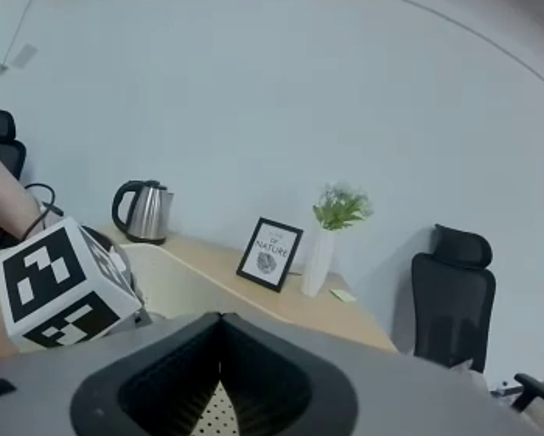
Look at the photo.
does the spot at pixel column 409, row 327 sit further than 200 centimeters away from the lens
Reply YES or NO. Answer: NO
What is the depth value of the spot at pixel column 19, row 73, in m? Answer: Roughly 0.837 meters from the viewpoint.
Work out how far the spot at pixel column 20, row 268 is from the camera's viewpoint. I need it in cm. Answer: It's about 7.3 centimeters away.
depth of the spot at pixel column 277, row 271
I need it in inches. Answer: Roughly 28.6 inches from the viewpoint.
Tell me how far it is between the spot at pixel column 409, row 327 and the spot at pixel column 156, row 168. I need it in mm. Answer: Somewhere around 1459 millimeters.
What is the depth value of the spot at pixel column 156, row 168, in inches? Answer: Looks like 38.1 inches.
